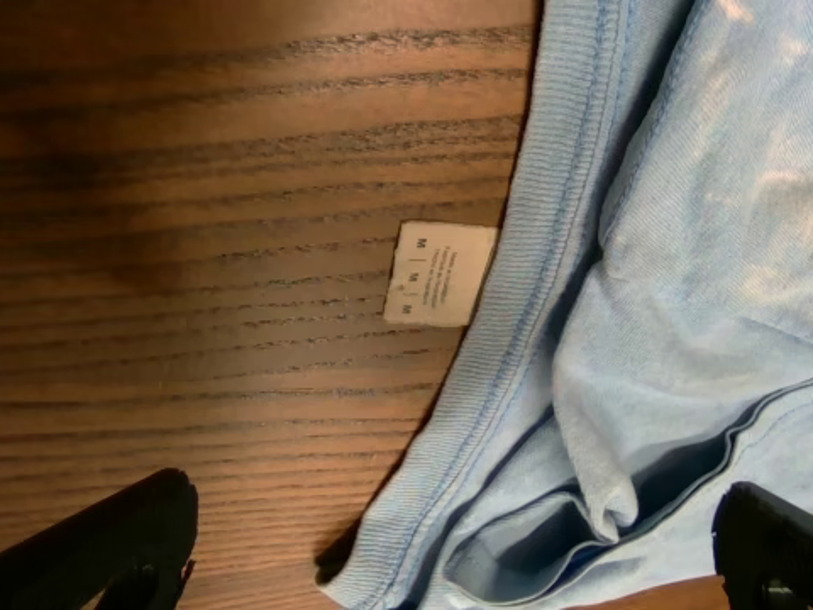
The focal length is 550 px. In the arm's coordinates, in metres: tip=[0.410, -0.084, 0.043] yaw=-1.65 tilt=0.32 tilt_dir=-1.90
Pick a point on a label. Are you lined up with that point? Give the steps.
Label: pixel (444, 251)
Where the gripper would land: (391, 337)
Offset right in the picture ≈ 0.014 m
Offset up in the picture ≈ 0.022 m
Picture right, in the arm's axes = (cos(yaw), sin(yaw)) = (cos(-1.65), sin(-1.65)) = (-0.079, -0.997)
Picture up, in the arm's axes = (-sin(yaw), cos(yaw)) = (0.997, -0.079)
Move = offset right × picture right + offset up × picture up = 0.014 × (-0.079, -0.997) + 0.022 × (0.997, -0.079) = (0.021, -0.016) m
New position = tip + move = (0.410, -0.084) + (0.021, -0.016) = (0.431, -0.100) m
Distance to move = √(0.021² + (-0.016)²) = 0.026 m
Lined up (within 0.02 m)? 0.026 ≥ 0.02, so no
